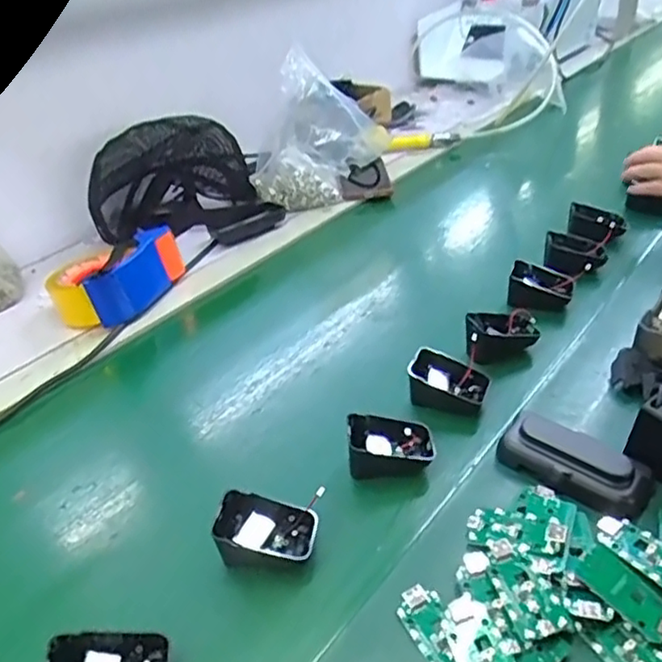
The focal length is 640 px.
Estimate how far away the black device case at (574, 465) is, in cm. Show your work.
Edge pixels: (506, 430), (648, 501)
Physical size ≈ 11.9 cm
Apparent size = √((648 - 506)² + (501 - 430)²) = 159 px
Depth = focal length · physical size / apparent size = 640 · 11.9 / 159 = 47.9 cm
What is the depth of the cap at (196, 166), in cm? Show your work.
Edge pixels: (89, 210), (284, 210)
Physical size ≈ 27.9 cm
Apparent size = 284 - 89 = 195 px
Depth = focal length · physical size / apparent size = 640 · 27.9 / 195 = 91.6 cm
